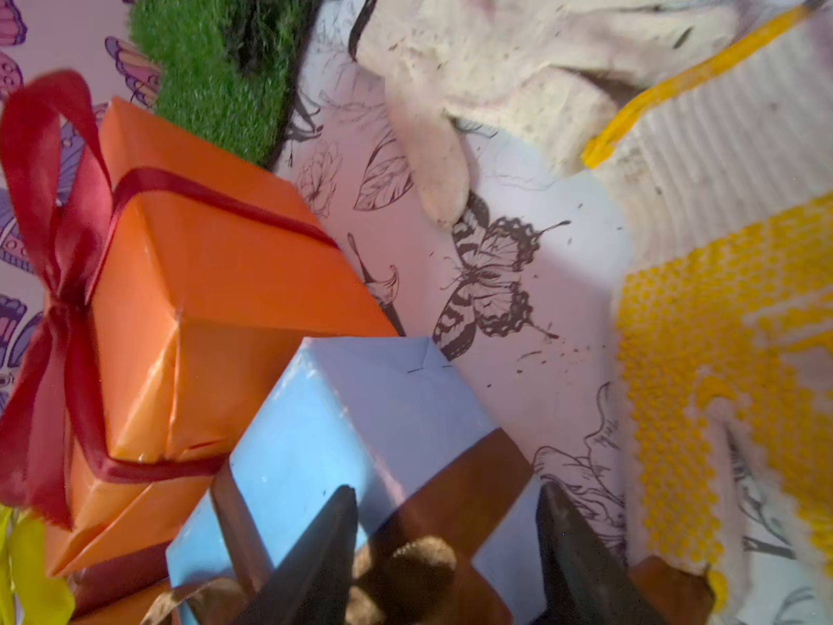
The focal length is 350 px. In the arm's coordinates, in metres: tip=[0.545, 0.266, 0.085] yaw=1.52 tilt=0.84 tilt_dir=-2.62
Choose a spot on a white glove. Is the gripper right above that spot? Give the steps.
White glove: at (486, 61)
Going straight down, the gripper lands at: (448, 505)
Gap right in the picture ≈ -0.008 m (measured parallel to the ground, though from here the point appears right of the landing spot)
Gap up in the picture ≈ 0.183 m
Picture right, in the arm's axes = (cos(yaw), sin(yaw)) = (cos(1.52), sin(1.52)) = (0.051, 0.999)
Picture up, in the arm's axes = (-sin(yaw), cos(yaw)) = (-0.999, 0.051)
Move = gap right × picture right + gap up × picture up = -0.008 × (0.051, 0.999) + 0.183 × (-0.999, 0.051) = (-0.183, 0.001) m
New position = tip + move = (0.545, 0.266) + (-0.183, 0.001) = (0.362, 0.267) m
Length of the move = √((-0.183)² + 0.001²) = 0.183 m
Lined up (within 0.02 m)? 0.183 ≥ 0.02, so no
